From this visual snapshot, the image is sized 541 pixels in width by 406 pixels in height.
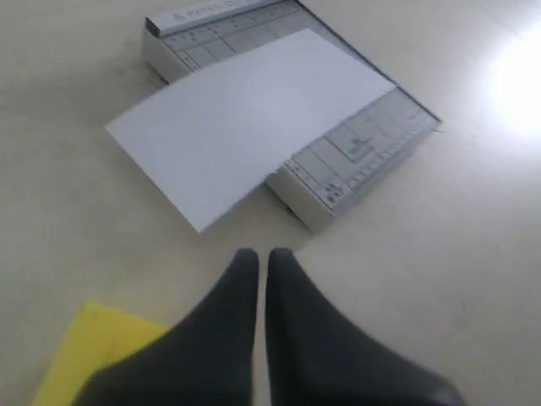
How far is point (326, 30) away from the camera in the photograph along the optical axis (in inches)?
17.49

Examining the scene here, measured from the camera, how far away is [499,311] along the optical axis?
332mm

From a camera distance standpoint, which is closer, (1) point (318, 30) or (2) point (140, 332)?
(2) point (140, 332)

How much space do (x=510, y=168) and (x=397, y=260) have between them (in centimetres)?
20.1

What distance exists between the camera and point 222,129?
0.320 m

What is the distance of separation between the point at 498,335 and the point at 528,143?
0.260 meters

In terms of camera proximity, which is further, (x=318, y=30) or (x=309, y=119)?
(x=318, y=30)

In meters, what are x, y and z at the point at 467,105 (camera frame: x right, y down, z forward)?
(0.234, -0.093, 0.495)

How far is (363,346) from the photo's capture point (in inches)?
2.71

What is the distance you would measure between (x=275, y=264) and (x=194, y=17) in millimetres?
330

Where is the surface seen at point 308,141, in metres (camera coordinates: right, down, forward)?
(0.032, -0.034, 0.333)

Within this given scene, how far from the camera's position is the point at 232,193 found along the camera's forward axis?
0.954 ft

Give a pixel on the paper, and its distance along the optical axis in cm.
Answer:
(246, 118), 33.2 cm

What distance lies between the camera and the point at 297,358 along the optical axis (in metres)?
0.063

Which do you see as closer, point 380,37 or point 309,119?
point 309,119

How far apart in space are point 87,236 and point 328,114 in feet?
0.698

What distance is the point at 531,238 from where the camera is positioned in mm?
391

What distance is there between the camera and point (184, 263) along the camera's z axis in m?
0.287
